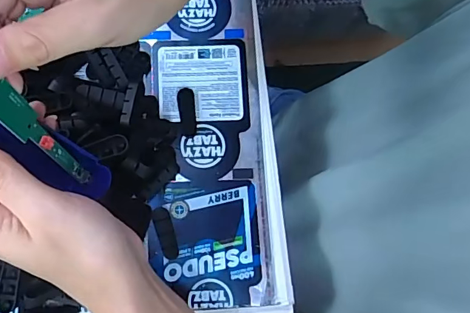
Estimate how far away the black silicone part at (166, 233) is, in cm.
40.4
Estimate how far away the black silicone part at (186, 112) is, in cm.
42.5
